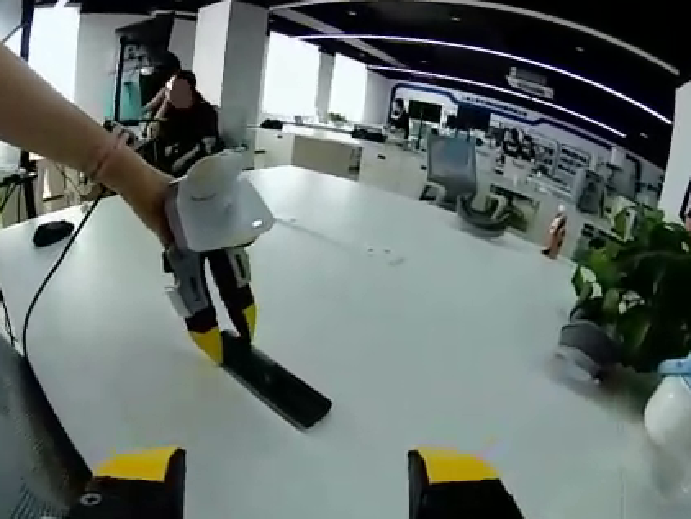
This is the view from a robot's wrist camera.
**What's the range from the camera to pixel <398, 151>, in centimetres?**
It's roughly 277.0 cm from the lens.

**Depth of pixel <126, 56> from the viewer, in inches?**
Approximately 60.8 in.

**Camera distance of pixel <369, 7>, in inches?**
Pixel <369, 7> sits about 146.3 in away.

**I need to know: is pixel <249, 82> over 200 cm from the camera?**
Yep.

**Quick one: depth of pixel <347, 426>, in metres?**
0.286 m from the camera.

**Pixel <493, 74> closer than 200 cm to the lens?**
Nope.

